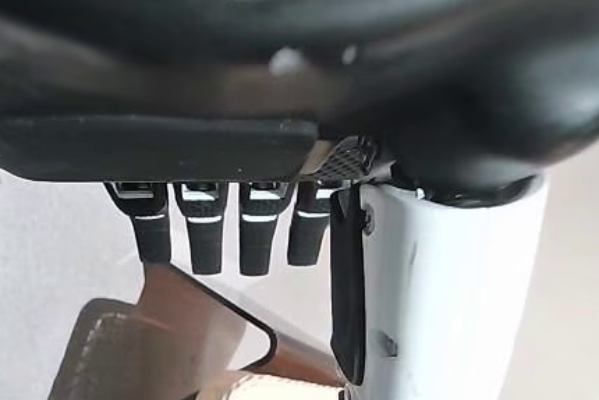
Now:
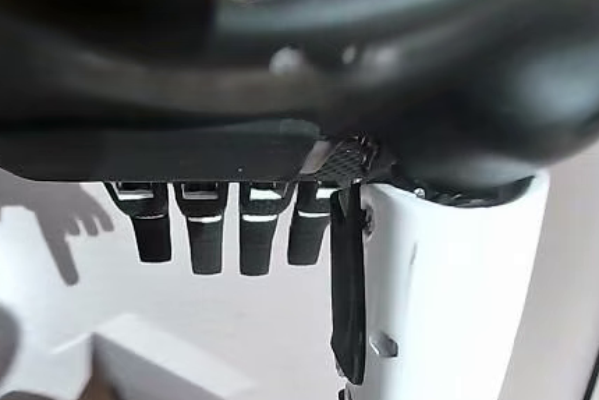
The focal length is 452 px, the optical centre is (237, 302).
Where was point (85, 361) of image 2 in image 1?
[140, 271]
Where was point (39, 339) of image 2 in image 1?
[106, 254]
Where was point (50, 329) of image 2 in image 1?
[116, 244]
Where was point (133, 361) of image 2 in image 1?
[177, 264]
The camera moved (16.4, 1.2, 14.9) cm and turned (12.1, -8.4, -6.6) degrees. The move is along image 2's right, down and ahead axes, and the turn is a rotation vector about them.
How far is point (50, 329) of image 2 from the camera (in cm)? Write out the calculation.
Match in image 1: (116, 244)
Lens distortion: small
With the camera's turn undone = (116, 244) rotated by (-12.1, 8.4, 6.6) degrees = (187, 331)
Shift in x = 187 − 50 = 137 px
Pixels from centre = 187 − 237 = -50 px
Depth = (focal length × move right − pixels from centre × move ahead) / shift = (452 × 16.4 − (-50) × 14.9) / 137 = (7412.8 − (-745)) / 137 = 8157.8 / 137 = 59.5 cm
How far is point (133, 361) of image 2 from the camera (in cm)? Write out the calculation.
Match in image 1: (177, 264)
Lens distortion: small
With the camera's turn undone = (177, 264) rotated by (-12.1, 8.4, 6.6) degrees = (243, 357)
Shift in x = 243 − 133 = 110 px
Pixels from centre = 243 − 237 = 6 px
Depth = (focal length × move right − pixels from centre × move ahead) / shift = (452 × 16.4 − 6 × 14.9) / 110 = (7412.8 − 89.4) / 110 = 7323.4 / 110 = 66.6 cm
